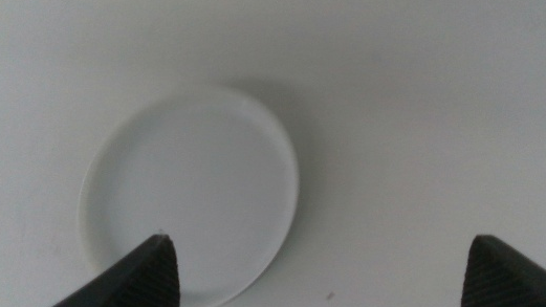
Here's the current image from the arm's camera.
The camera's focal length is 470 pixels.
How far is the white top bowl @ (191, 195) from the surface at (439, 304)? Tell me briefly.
Somewhere around 22.6 cm.
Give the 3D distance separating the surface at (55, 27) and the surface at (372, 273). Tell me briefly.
roughly 42.3 cm
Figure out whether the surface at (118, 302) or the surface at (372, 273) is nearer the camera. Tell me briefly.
The surface at (118, 302) is closer.
